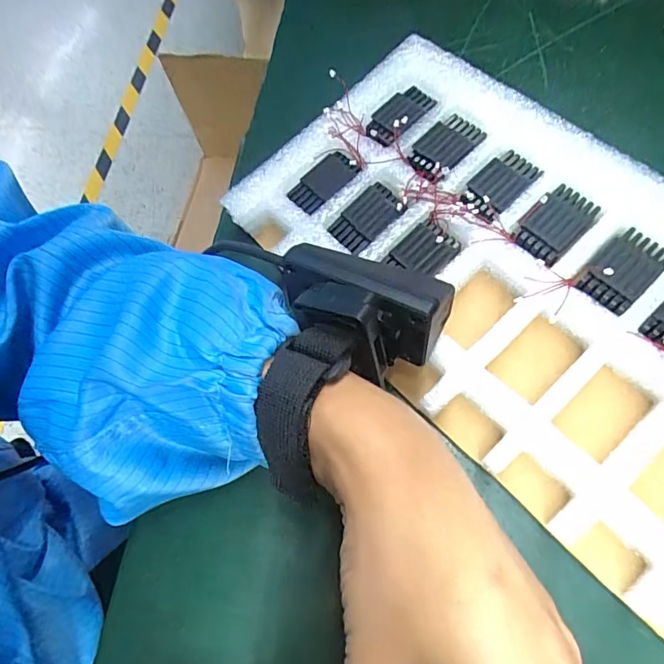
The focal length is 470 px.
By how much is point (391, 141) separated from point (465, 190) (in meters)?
0.051

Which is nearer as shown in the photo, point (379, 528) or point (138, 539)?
point (379, 528)

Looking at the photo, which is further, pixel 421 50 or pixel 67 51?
pixel 67 51

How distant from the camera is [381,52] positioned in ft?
0.844

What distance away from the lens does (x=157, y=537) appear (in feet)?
0.716

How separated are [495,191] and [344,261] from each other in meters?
0.093

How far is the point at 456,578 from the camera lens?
0.136 m

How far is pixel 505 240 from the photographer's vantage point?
0.220m

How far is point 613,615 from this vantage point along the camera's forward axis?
186 millimetres

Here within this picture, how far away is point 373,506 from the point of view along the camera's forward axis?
144mm

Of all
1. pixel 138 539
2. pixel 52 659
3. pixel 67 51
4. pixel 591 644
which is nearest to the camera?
pixel 591 644

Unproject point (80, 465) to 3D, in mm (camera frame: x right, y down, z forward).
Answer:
(-99, 53, 186)

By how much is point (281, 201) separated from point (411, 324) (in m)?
0.113

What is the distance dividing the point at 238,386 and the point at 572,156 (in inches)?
7.67

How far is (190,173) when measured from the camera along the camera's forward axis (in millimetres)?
1405

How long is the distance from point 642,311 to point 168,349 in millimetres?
199

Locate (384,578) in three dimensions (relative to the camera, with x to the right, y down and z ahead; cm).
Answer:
(1.5, 7.2, 13.8)

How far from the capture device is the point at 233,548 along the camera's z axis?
0.706 feet

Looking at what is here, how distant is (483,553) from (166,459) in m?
0.134

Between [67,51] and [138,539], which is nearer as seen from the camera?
[138,539]

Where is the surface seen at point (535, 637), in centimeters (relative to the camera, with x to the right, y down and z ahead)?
(5.7, 8.6, 13.4)

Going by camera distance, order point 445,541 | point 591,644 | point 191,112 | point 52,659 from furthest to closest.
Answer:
point 191,112 → point 52,659 → point 591,644 → point 445,541

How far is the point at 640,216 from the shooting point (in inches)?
8.60
